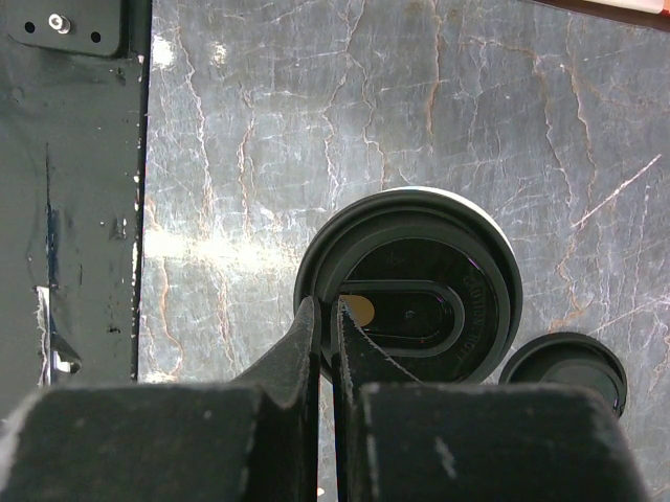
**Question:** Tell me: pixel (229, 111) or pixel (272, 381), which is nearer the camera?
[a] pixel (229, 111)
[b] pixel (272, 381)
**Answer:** b

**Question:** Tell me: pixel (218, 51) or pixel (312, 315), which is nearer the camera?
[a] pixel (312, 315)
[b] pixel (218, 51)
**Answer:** a

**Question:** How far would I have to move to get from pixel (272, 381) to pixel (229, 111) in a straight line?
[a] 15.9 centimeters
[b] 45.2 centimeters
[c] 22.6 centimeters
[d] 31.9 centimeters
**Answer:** c

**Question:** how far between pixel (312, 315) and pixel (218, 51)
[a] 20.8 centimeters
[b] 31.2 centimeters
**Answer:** a

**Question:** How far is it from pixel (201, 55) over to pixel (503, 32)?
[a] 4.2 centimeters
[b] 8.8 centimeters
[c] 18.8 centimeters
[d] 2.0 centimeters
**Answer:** c

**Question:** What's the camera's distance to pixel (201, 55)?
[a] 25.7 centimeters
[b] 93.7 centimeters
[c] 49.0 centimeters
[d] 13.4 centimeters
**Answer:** a

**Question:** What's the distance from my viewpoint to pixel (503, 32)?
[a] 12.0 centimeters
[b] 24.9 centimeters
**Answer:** b

